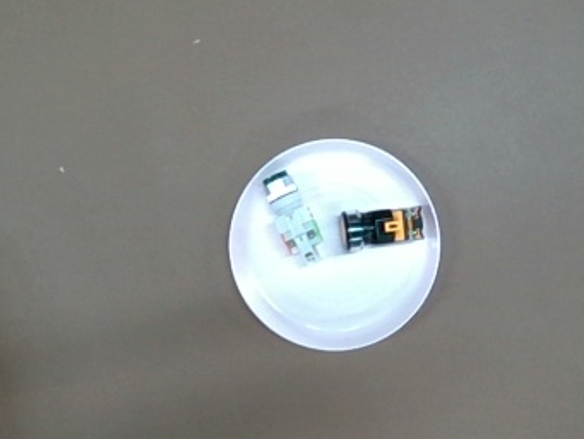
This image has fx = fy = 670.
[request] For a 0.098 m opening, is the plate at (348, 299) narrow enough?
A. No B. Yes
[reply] A. No
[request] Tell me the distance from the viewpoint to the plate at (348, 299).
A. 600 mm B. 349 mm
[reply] A. 600 mm
